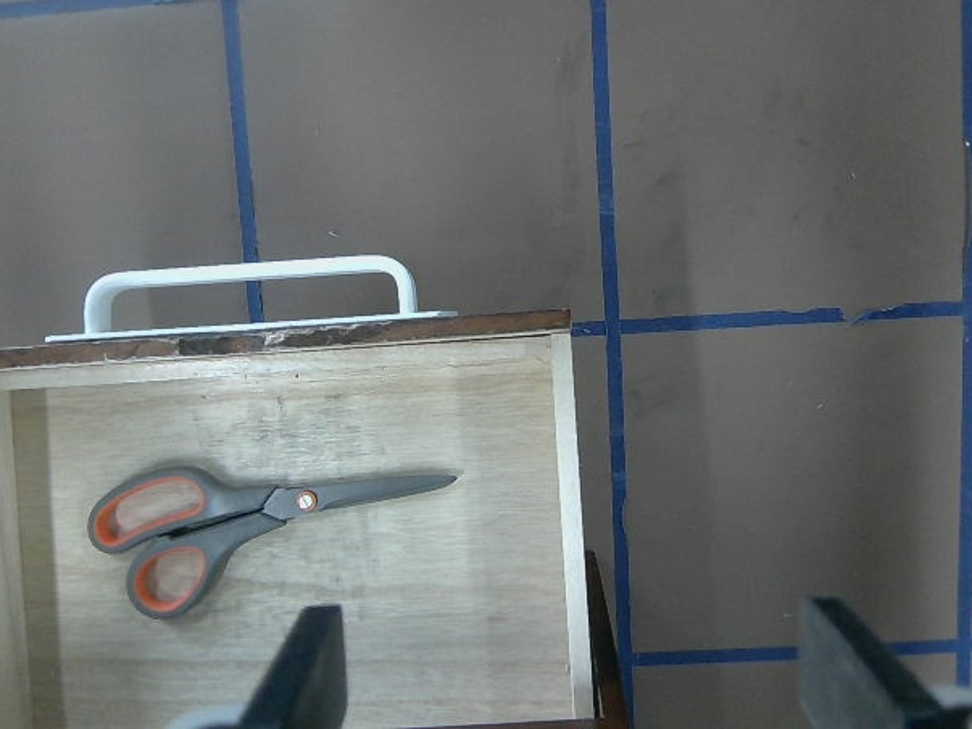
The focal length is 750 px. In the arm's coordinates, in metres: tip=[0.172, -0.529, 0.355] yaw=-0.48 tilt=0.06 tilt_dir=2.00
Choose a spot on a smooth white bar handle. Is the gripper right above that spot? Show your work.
Smooth white bar handle: pixel (100, 294)
Going straight down, the gripper lands at: (557, 438)
Gap right in the image ≈ -0.232 m
Gap up in the image ≈ 0.072 m
Image right, in the arm's axes = (cos(yaw), sin(yaw)) = (cos(-0.48), sin(-0.48)) = (0.887, -0.462)
Image up, in the arm's axes = (-sin(yaw), cos(yaw)) = (0.462, 0.887)
Move = gap right * image right + gap up * image up = -0.232 * (0.887, -0.462) + 0.072 * (0.462, 0.887) = (-0.173, 0.171) m
Goal = tip + move = (0.172, -0.529) + (-0.173, 0.171) = (-0.001, -0.358) m
Length of the move = sqrt((-0.173)^2 + 0.171^2) = 0.243 m
Lined up (within 0.02 m)? 0.243 >= 0.02, so no
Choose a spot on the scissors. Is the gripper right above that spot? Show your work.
Scissors: pixel (194, 520)
Going straight down, the gripper lands at: (557, 438)
Gap right in the image ≈ -0.193 m
Gap up in the image ≈ -0.047 m
Image right, in the arm's axes = (cos(yaw), sin(yaw)) = (cos(-0.48), sin(-0.48)) = (0.887, -0.462)
Image up, in the arm's axes = (-sin(yaw), cos(yaw)) = (0.462, 0.887)
Move = gap right * image right + gap up * image up = -0.193 * (0.887, -0.462) + (-0.047) * (0.462, 0.887) = (-0.193, 0.047) m
Goal = tip + move = (0.172, -0.529) + (-0.193, 0.047) = (-0.021, -0.482) m
Length of the move = sqrt((-0.193)^2 + 0.047^2) = 0.199 m
Lined up (within 0.02 m)? 0.199 >= 0.02, so no
